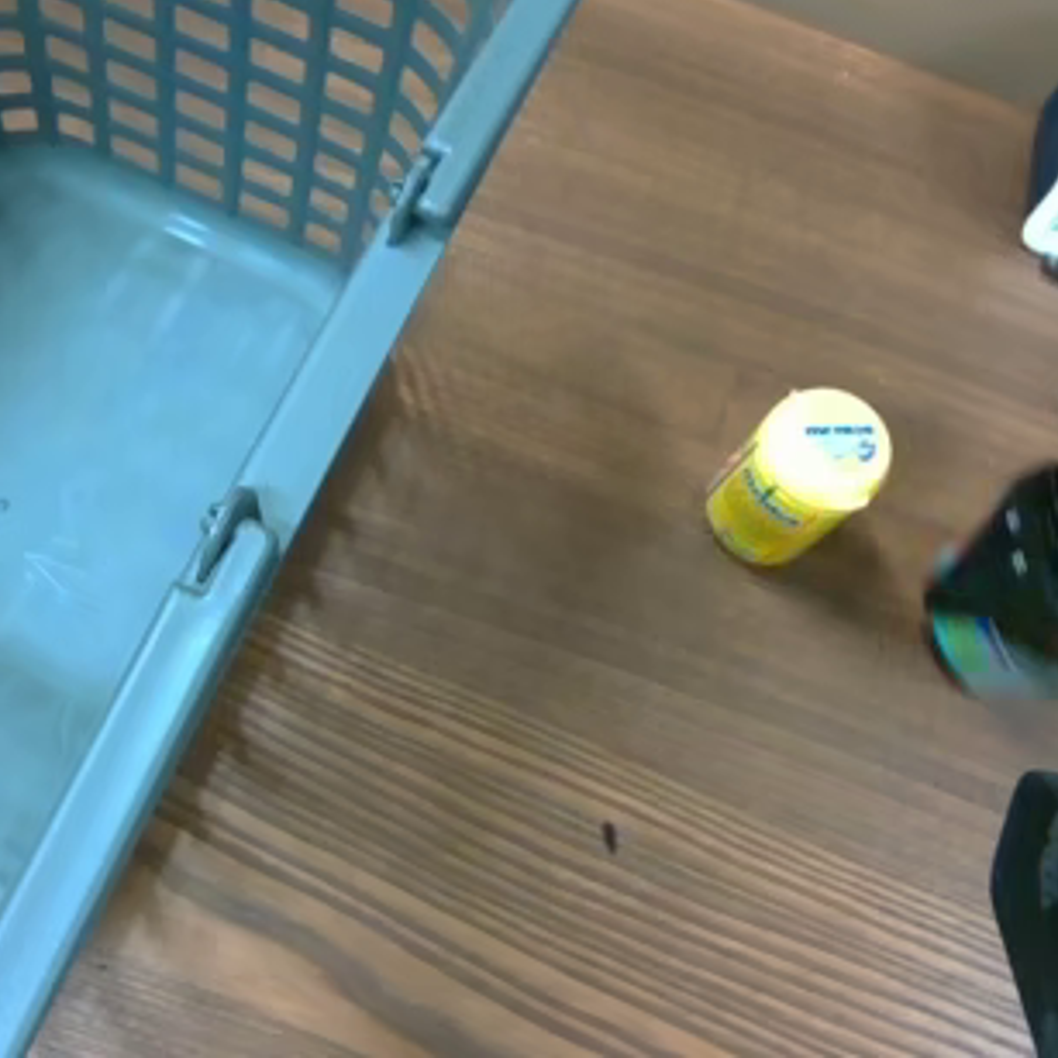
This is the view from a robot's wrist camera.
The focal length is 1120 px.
the tin can broader than 2.1 centimetres Answer: Yes.
